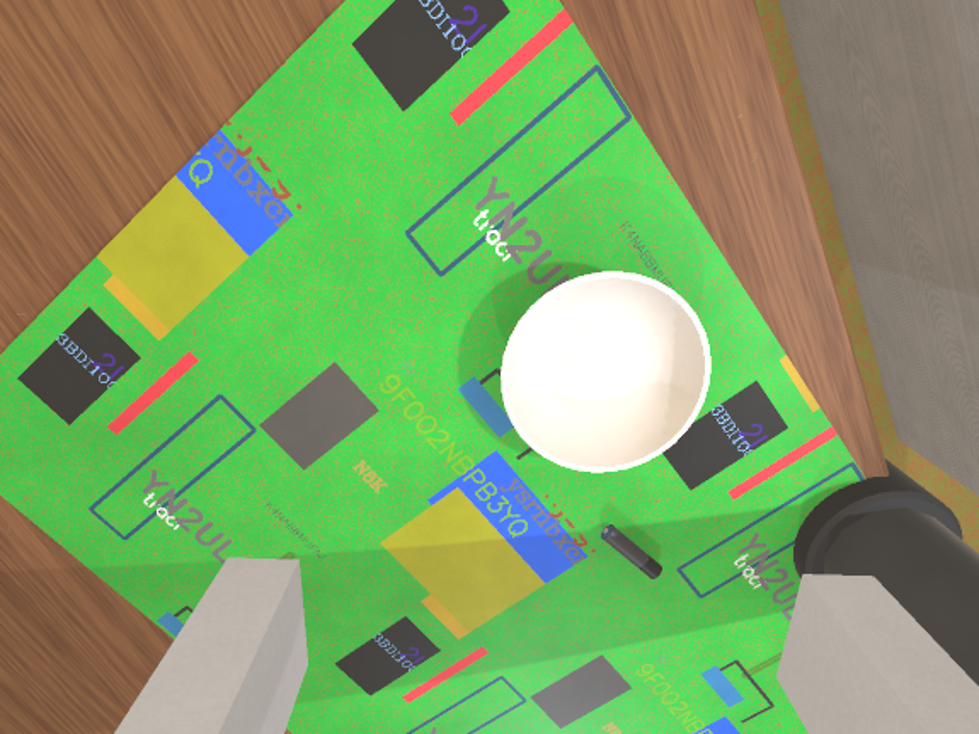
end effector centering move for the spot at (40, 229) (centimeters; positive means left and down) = (23.9, -3.4)
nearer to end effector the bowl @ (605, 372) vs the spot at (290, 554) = bowl @ (605, 372)
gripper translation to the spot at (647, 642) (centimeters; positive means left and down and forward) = (-10.1, 22.7, 27.6)
